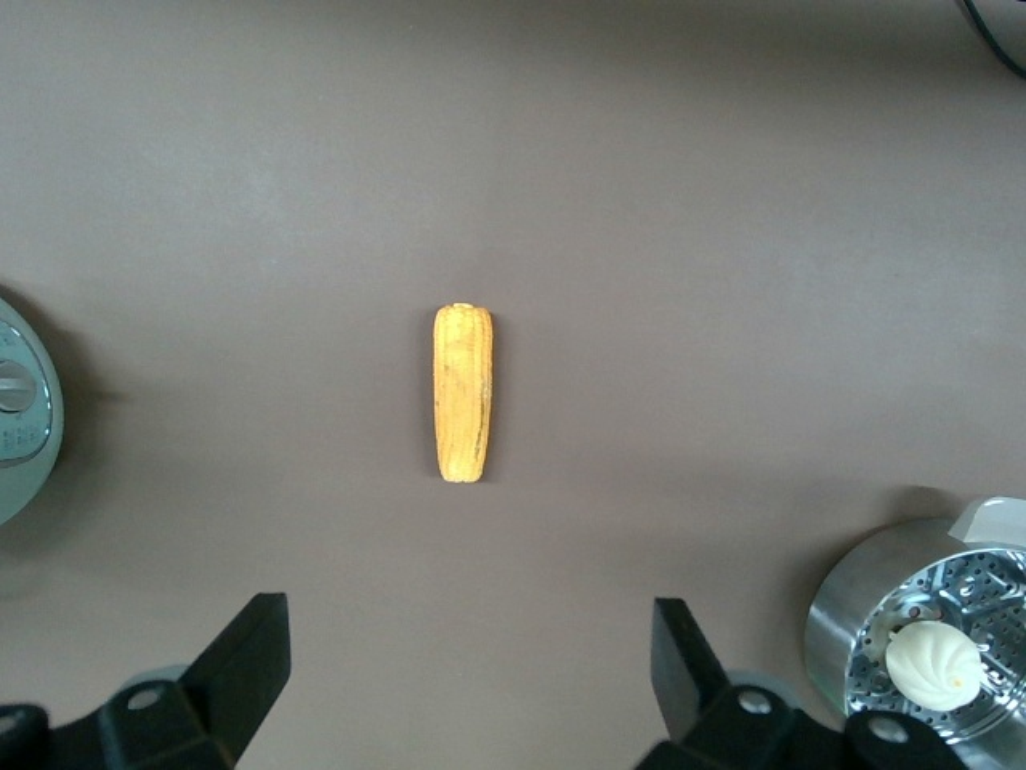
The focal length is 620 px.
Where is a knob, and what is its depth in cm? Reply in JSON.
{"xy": [16, 377], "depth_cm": 48.7}
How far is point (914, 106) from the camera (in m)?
0.54
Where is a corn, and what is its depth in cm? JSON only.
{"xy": [460, 324], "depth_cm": 51.4}
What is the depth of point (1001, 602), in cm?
57.9
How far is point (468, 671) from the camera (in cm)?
60.4
